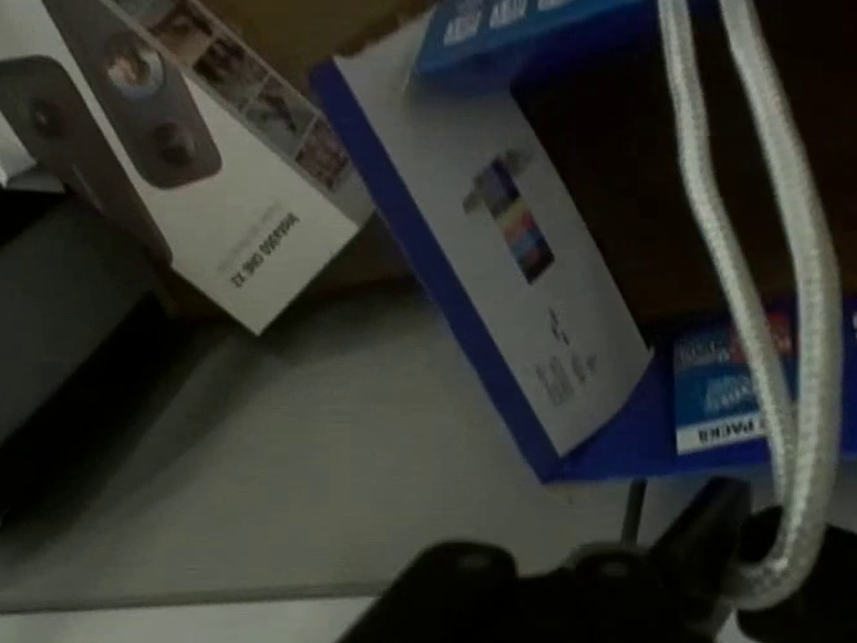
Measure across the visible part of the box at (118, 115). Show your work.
Real size ≈ 12.3 cm
Endpoints: (61, 180), (210, 13)
Size in the image = √((210 − 61)² + (180 − 13)²) = 224 px
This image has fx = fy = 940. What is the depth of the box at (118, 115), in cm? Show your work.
Depth = focal length × real size / size in the image = 940 × 12.3 / 224 = 51.6 cm
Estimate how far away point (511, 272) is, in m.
0.319
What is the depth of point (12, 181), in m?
0.505
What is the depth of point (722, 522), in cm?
14.5
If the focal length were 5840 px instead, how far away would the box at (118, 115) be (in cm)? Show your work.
Depth = focal length × real size / size in the image = 5840 × 12.3 / 224 = 320.7 cm
